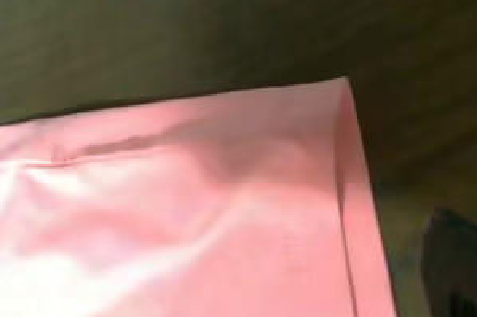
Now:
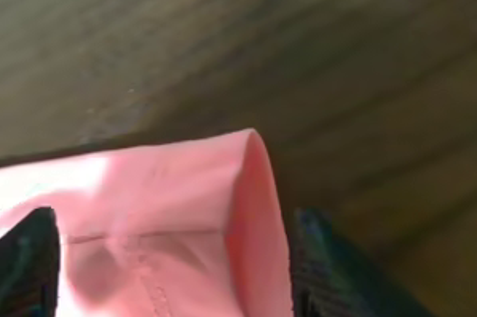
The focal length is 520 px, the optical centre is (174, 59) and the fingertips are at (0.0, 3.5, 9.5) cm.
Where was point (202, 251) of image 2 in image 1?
[318, 146]
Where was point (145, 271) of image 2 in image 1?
[278, 158]
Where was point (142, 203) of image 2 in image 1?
[275, 120]
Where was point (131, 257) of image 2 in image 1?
[269, 150]
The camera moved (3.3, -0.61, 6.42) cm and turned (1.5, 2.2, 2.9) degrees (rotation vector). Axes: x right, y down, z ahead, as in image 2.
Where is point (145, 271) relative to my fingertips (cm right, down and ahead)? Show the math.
In image 1: (278, 158)
Lens distortion: small
Without the rotation = (278, 158) rotated by (-1.5, -2.2, -2.9) degrees = (263, 167)
Disparity in x = 263 - 145 = 118 px
Pixels from centre = 263 - 174 = 89 px
Depth = (focal length * move right - pixels from centre * move ahead) / disparity = (520 * 3.3 - 89 * 6.42) / 118 = (1716 - 571.38) / 118 = 1144.62 / 118 = 9.7 cm
Right of the camera = (x - centre x) * depth / focal length = (145 - 174) * 9.7 / 520 = -0.5 cm
Down from the camera = (y - centre y) * depth / focal length = (271 - 59) * 9.7 / 520 = 4.0 cm
Offset = (right, down, depth) - fingertips = (-0.5, 4.0, 9.7) - (0.0, 3.5, 9.5) = (-0.5, 0.5, 0.2) cm
Would the fingertips close on that exact spot? yes
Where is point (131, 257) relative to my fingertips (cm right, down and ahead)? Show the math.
In image 1: (269, 150)
Lens distortion: small
Without the rotation = (269, 150) rotated by (-1.5, -2.2, -2.9) degrees = (254, 159)
Disparity in x = 254 - 131 = 123 px
Pixels from centre = 254 - 174 = 80 px
Depth = (focal length * move right - pixels from centre * move ahead) / disparity = (520 * 3.3 - 80 * 6.42) / 123 = (1716 - 513.6) / 123 = 1202.4 / 123 = 9.8 cm
Right of the camera = (x - centre x) * depth / focal length = (131 - 174) * 9.8 / 520 = -0.8 cm
Down from the camera = (y - centre y) * depth / focal length = (257 - 59) * 9.8 / 520 = 3.7 cm
Offset = (right, down, depth) - fingertips = (-0.8, 3.7, 9.8) - (0.0, 3.5, 9.5) = (-0.8, 0.2, 0.3) cm
Would the fingertips close on that exact spot? yes
